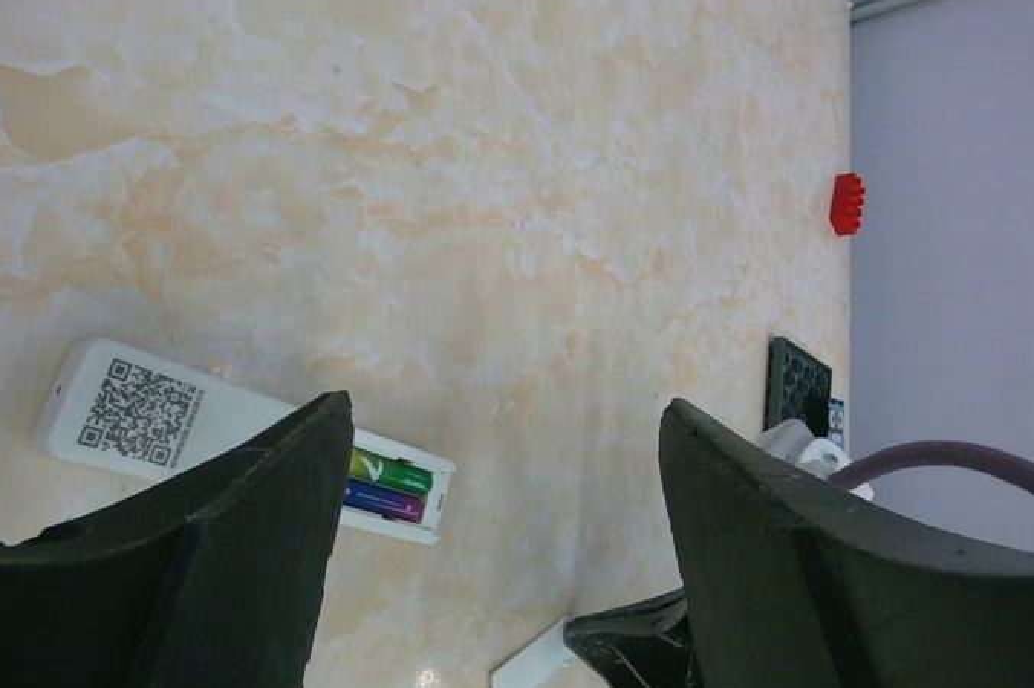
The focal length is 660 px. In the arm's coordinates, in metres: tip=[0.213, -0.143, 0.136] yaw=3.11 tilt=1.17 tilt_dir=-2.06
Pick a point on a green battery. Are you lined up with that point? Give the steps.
Green battery: at (378, 470)
Spot straight below the gripper: (243, 407)
Offset right in the picture ≈ 0.046 m
Offset up in the picture ≈ -0.024 m
Picture right, in the arm's axes = (cos(yaw), sin(yaw)) = (cos(3.11), sin(3.11)) = (-1.000, 0.032)
Picture up, in the arm's axes = (-sin(yaw), cos(yaw)) = (-0.032, -1.000)
Move = offset right × picture right + offset up × picture up = 0.046 × (-1.000, 0.032) + (-0.024) × (-0.032, -1.000) = (-0.045, 0.025) m
New position = tip + move = (0.213, -0.143) + (-0.045, 0.025) = (0.168, -0.118) m
Length of the move = √((-0.045)² + 0.025²) = 0.051 m
Lined up (within 0.02 m)? 0.051 ≥ 0.02, so no
